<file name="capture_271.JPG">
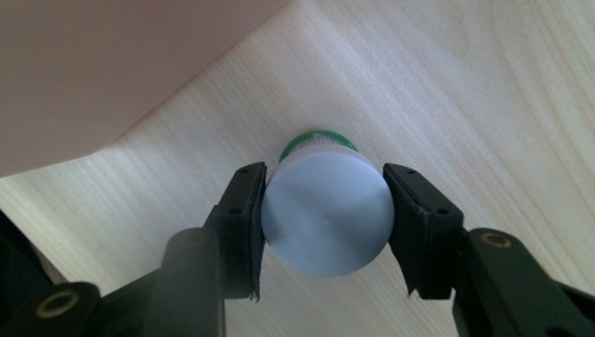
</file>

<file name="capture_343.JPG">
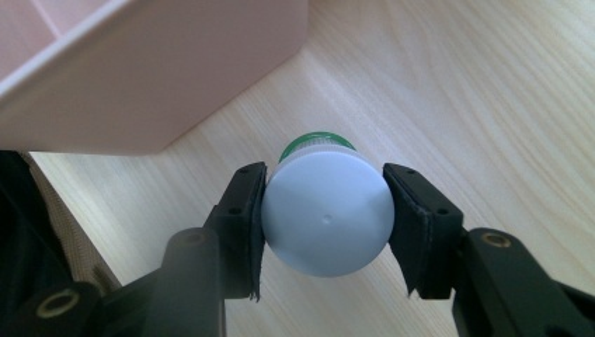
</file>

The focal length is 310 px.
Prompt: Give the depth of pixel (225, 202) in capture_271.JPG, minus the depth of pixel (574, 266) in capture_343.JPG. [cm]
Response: -11.3

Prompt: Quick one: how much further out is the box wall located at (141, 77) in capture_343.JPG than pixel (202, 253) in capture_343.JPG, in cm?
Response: 5.2

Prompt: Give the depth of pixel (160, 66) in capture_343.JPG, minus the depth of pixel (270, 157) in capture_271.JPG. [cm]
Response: -3.5

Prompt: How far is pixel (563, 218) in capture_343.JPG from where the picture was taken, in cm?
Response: 19.2

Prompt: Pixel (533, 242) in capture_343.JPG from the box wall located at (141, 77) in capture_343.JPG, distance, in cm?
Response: 23.9

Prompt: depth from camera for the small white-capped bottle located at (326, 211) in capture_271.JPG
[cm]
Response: 8.4

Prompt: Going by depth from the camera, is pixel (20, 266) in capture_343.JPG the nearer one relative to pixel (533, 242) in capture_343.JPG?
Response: No

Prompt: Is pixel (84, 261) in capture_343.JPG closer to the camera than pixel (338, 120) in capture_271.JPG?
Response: No

